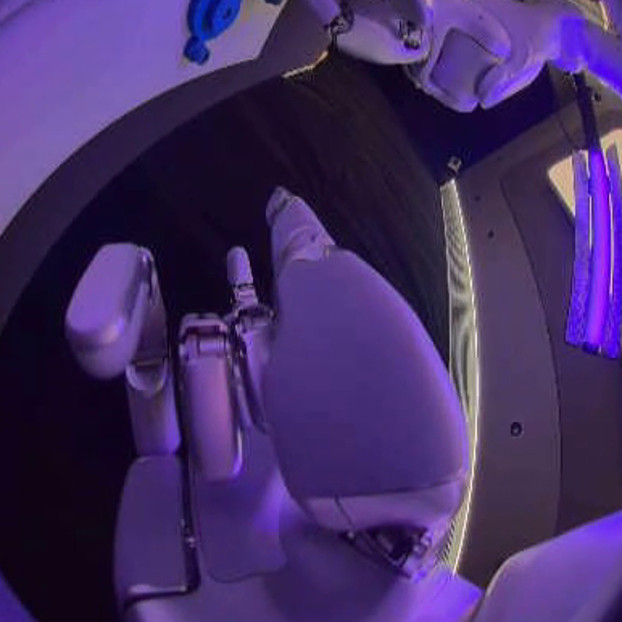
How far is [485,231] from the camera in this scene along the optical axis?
1.69 metres

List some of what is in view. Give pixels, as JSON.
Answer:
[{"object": "board", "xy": [63, 86]}]

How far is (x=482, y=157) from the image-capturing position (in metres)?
1.98

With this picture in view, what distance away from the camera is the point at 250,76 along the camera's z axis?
286 mm

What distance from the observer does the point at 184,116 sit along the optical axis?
0.725ft

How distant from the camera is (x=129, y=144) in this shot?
0.16m

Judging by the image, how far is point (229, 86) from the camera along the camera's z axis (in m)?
0.26

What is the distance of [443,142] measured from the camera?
2.11m

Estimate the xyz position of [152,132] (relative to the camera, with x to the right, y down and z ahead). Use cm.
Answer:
(-19.2, -17.2, 18.5)

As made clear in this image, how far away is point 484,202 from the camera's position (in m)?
1.80
